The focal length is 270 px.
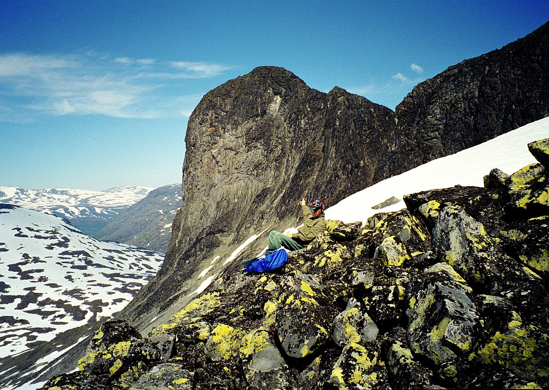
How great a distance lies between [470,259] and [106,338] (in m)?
9.72

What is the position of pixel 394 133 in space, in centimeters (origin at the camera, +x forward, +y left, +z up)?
(3578, -1559, 805)

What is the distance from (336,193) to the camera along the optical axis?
4078 cm

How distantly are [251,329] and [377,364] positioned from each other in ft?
12.1

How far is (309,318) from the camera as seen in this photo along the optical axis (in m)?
6.82

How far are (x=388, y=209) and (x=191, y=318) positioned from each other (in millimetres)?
11757

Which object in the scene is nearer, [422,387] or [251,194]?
[422,387]

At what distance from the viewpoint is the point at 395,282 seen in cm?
686

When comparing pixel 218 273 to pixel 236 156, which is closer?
pixel 218 273

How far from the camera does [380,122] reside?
4250cm

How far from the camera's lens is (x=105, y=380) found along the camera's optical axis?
6.57 metres

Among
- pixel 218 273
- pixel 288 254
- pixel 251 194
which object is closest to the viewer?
pixel 288 254

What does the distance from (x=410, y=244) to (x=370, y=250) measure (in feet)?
5.45

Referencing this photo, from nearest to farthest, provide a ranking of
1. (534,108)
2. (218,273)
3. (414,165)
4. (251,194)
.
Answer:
(534,108) < (414,165) < (218,273) < (251,194)

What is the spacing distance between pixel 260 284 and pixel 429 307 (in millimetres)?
6503

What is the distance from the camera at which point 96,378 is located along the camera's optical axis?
262 inches

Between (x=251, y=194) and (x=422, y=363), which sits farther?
(x=251, y=194)

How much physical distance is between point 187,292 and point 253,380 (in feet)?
146

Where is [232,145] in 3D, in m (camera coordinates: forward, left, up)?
(64.19, 9.75, 11.61)

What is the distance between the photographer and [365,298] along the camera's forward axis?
685cm

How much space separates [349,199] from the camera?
2464cm

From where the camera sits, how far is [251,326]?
8.22 metres

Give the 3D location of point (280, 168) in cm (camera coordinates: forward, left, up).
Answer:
(5803, -128, 563)
